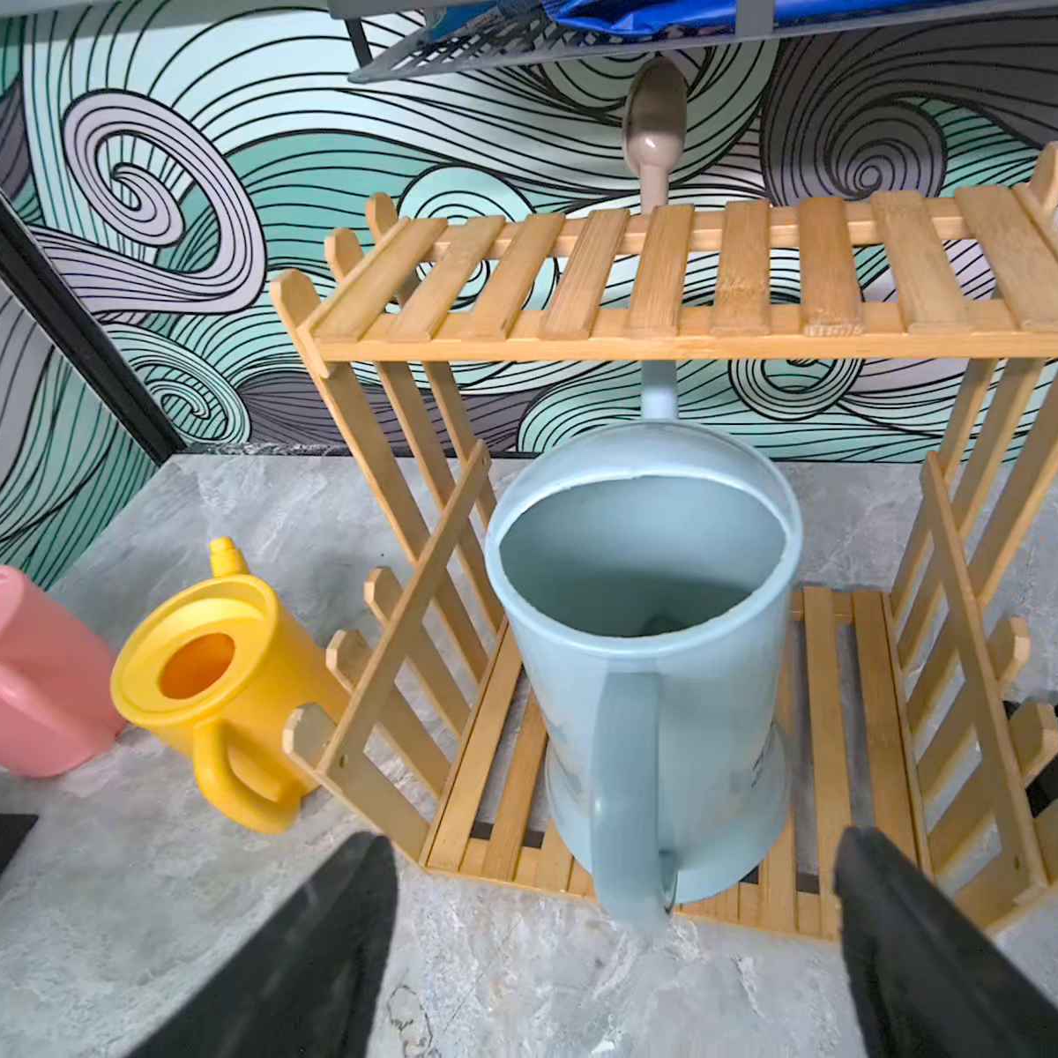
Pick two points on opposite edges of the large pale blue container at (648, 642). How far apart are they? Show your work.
True span ≈ 23.2 cm
Edge pixels: (612, 426), (734, 884)
Apparent span = sqrt((734 - 612)^2 + (884 - 426)^2) = 474 px
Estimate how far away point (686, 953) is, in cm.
32.3
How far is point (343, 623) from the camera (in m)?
0.480
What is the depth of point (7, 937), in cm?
35.7
